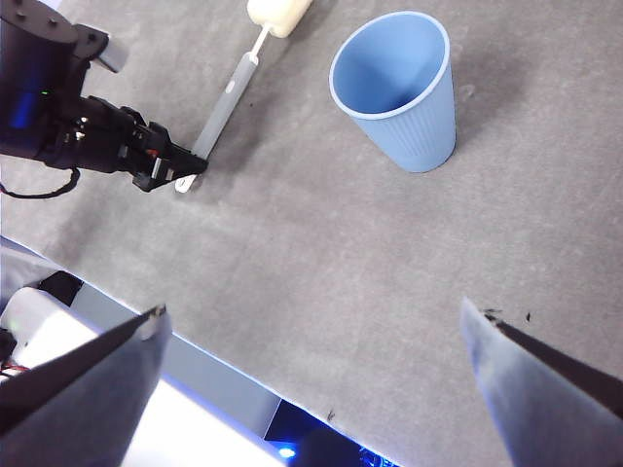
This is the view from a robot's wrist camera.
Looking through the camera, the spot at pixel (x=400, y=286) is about 35.0 cm away.
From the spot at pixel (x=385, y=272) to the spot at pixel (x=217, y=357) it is 17.4 cm.
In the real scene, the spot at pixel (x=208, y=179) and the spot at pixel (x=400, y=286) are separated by 24.9 cm, point to point.
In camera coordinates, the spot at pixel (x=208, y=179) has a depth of 48.0 cm.
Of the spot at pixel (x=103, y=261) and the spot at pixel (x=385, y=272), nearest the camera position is the spot at pixel (x=385, y=272).
